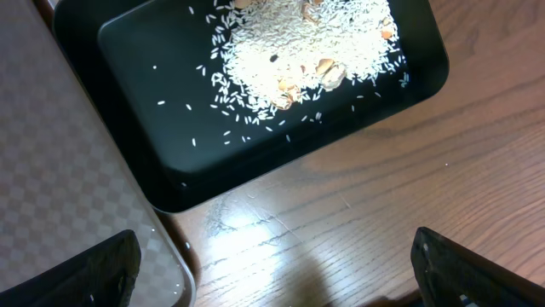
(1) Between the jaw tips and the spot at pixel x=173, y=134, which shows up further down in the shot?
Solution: the jaw tips
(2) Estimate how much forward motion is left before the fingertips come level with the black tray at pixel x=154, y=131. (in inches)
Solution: 6.8 inches
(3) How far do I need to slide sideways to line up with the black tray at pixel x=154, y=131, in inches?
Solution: left 4.3 inches
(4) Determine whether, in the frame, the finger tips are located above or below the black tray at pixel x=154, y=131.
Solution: below
